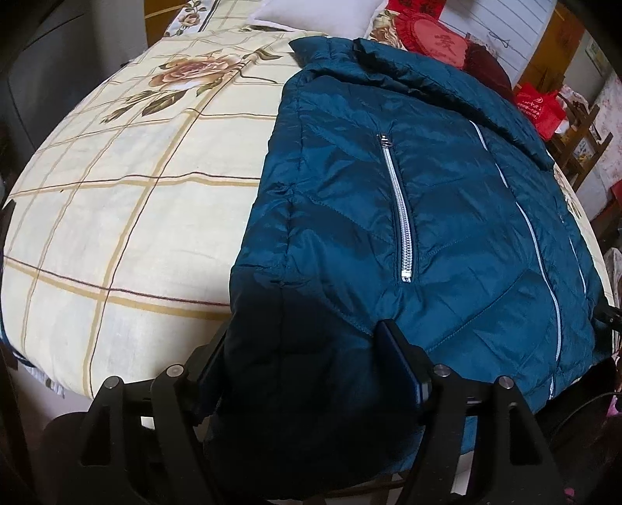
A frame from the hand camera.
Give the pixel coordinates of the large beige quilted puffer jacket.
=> Large beige quilted puffer jacket not found.
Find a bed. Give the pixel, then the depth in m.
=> (117, 218), 0.134 meters
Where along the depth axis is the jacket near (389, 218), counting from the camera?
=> About 0.139 meters.
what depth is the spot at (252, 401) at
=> About 0.080 meters.
